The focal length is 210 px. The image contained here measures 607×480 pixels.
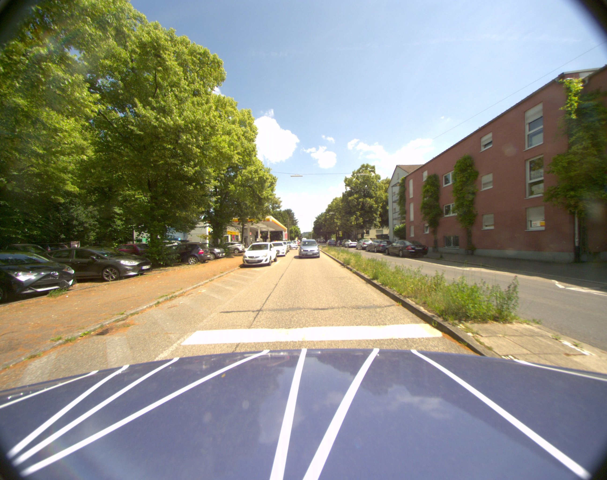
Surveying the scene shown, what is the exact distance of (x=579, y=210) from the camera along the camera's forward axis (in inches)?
388

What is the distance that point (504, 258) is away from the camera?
44.9 ft

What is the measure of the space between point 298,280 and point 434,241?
18065 mm

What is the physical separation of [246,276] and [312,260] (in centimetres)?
743

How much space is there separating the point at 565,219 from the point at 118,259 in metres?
21.0

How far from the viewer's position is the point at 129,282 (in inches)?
356

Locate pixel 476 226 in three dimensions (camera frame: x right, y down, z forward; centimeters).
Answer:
(1274, -118, 1581)

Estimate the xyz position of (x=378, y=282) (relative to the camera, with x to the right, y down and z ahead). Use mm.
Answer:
(2411, 1309, 6994)

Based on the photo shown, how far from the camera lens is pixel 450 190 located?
61.0ft

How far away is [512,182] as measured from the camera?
13056mm

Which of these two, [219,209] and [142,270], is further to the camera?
[219,209]

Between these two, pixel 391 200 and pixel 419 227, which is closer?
pixel 419 227

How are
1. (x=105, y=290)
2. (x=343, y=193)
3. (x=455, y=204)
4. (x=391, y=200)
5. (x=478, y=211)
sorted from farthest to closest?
(x=343, y=193)
(x=391, y=200)
(x=455, y=204)
(x=478, y=211)
(x=105, y=290)

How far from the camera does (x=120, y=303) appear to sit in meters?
5.95

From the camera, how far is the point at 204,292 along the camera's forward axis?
734cm

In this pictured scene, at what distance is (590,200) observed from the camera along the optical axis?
31.9 ft

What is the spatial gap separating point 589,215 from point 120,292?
64.0 feet

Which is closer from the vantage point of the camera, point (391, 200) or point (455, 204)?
point (455, 204)

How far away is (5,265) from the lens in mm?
6785

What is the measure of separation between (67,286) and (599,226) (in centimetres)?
2212

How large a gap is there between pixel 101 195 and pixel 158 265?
1890 centimetres

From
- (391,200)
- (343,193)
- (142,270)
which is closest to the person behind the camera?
(142,270)

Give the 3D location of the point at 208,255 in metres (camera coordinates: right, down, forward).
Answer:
(-6.71, 0.89, 14.87)
